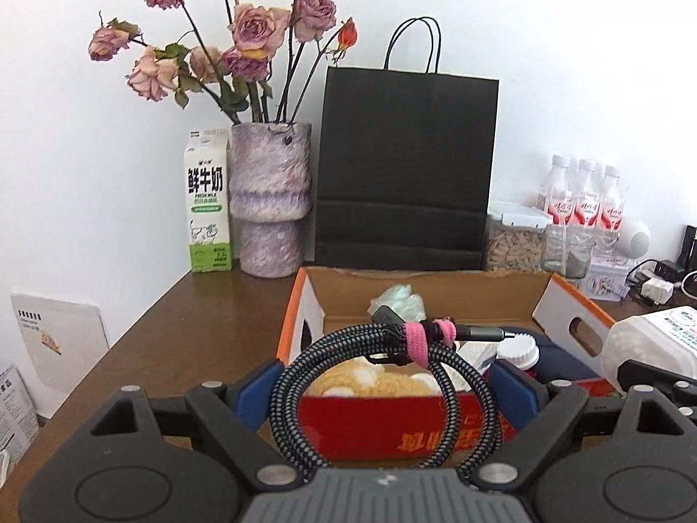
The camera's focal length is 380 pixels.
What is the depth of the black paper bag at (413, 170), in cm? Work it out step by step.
True size ≈ 25.1 cm
Endpoints: (319, 164), (490, 176)
Size in the image = sqrt((490 - 319)^2 + (176 - 164)^2) = 171 px
Distance = focal length * true size / size in the image = 380 * 25.1 / 171 = 55.8 cm
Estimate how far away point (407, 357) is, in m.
0.157
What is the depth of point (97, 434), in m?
0.064
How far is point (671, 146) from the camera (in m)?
0.624
